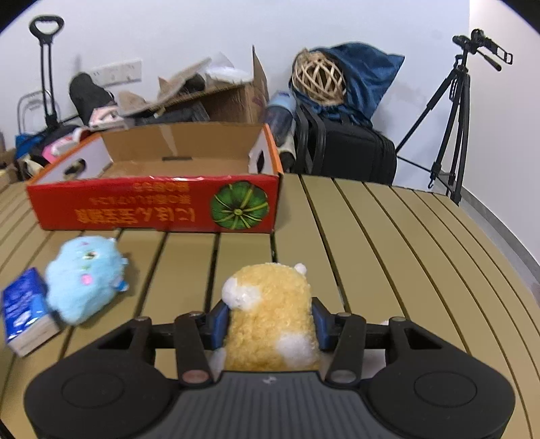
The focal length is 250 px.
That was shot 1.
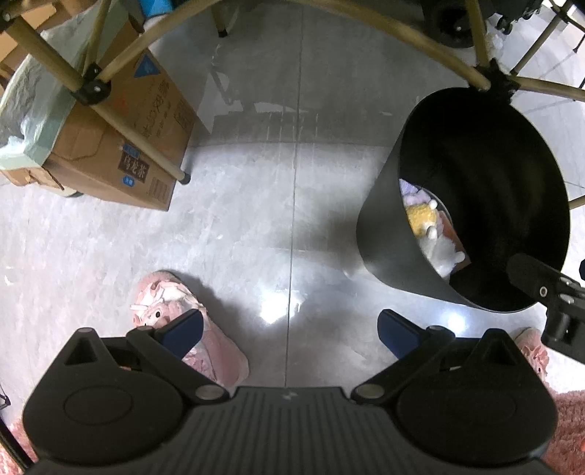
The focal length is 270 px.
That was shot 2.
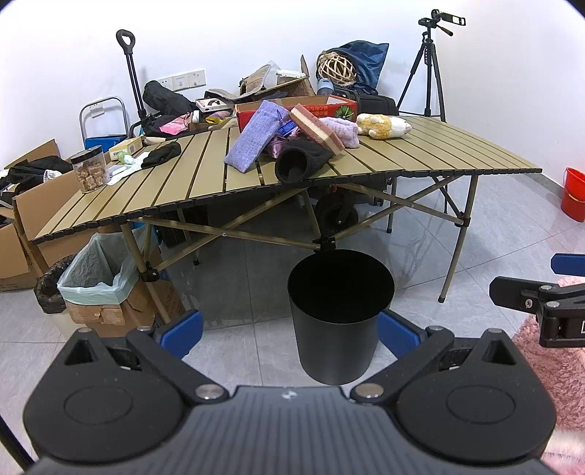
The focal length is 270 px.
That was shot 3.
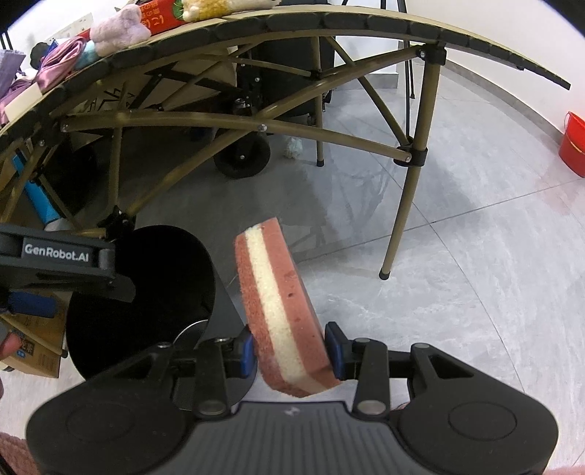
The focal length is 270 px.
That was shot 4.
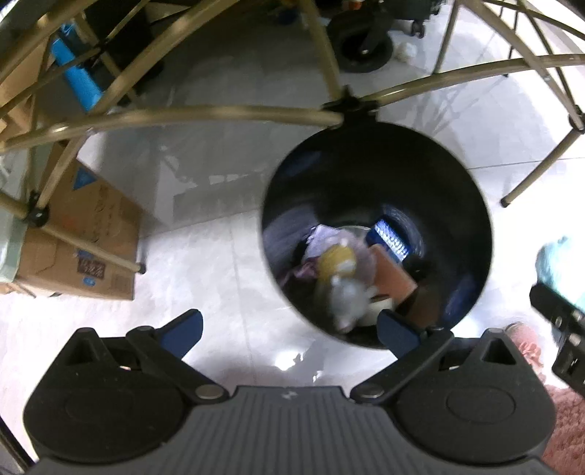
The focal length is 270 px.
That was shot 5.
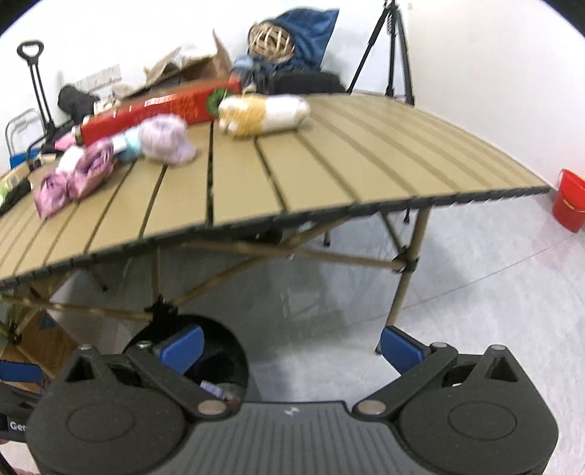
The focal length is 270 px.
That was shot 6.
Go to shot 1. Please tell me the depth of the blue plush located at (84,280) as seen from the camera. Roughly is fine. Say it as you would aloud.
Sixteen centimetres.
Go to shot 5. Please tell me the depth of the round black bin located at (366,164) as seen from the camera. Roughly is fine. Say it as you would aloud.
Thirty-two centimetres.
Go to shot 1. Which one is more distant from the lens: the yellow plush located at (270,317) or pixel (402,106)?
Pixel (402,106).
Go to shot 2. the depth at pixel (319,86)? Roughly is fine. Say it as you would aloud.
Fifty-one centimetres.
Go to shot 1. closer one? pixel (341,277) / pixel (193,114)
Pixel (341,277).
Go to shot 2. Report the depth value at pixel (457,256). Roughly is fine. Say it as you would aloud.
Twenty-six centimetres.
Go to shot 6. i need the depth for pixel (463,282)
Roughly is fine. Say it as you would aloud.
Seventy-eight centimetres.
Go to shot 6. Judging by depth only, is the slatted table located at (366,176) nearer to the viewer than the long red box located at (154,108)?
Yep.
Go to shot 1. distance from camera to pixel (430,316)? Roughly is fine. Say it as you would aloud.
Twenty centimetres.
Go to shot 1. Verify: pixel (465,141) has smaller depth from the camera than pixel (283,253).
Nope.
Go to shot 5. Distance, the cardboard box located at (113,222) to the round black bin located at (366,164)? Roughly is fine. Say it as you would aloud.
Forty-seven centimetres.
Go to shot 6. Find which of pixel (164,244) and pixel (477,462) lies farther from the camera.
Pixel (164,244).
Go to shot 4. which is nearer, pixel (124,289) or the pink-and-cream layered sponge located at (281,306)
The pink-and-cream layered sponge located at (281,306).
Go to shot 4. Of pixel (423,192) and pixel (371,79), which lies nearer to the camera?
Pixel (423,192).
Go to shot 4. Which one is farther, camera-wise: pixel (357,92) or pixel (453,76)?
Pixel (453,76).
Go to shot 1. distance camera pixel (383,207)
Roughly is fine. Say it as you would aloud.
Thirty-seven centimetres.
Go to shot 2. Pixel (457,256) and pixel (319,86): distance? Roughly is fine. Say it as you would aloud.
Forty-four centimetres.
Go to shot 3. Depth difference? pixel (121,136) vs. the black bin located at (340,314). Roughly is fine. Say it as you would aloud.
Forty-two centimetres.
